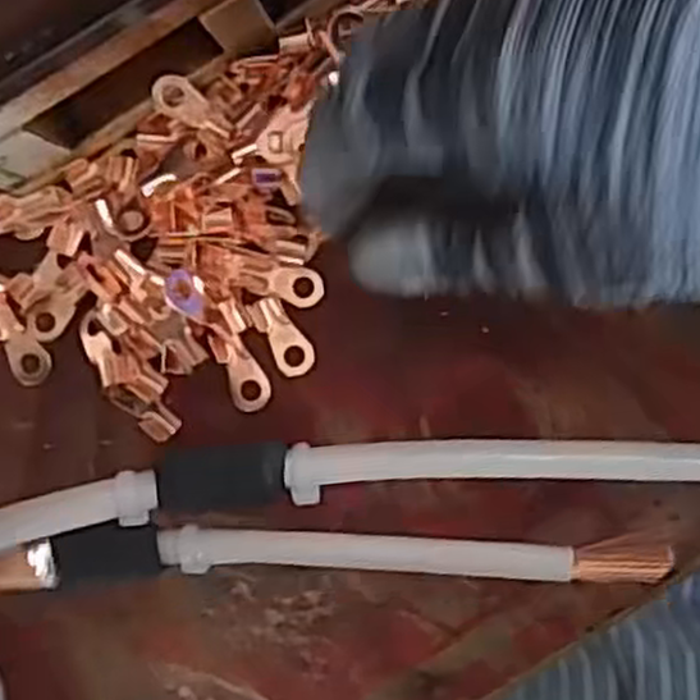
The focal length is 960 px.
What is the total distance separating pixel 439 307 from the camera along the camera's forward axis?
0.921 ft

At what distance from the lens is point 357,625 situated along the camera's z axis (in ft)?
0.940

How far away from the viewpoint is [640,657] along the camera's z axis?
33.3cm

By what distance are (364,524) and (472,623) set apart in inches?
1.72

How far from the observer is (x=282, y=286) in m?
0.285

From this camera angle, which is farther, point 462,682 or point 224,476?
point 462,682

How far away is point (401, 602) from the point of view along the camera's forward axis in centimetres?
28.5

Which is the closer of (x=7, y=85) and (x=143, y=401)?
(x=7, y=85)

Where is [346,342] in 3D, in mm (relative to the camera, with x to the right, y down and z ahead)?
(-1, -2, 284)

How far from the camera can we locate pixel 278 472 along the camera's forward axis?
0.722 ft

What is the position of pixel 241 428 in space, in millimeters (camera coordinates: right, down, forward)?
(-32, 23, 289)

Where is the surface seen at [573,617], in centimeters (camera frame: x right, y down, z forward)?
(6.6, 7.9, 27.6)

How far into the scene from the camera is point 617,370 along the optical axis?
0.898 feet

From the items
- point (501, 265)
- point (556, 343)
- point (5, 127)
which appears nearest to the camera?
point (501, 265)

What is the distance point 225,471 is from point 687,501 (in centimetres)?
13.8

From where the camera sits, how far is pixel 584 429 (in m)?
0.275

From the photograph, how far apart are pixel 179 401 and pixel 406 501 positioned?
73mm

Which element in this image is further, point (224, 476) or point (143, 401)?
point (143, 401)

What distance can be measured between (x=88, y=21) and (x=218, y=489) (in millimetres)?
109

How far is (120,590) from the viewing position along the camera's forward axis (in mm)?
294

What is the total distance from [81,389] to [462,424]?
11.4 cm

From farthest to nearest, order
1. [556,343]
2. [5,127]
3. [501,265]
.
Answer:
[556,343]
[5,127]
[501,265]

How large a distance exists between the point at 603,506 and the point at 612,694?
10.6 centimetres
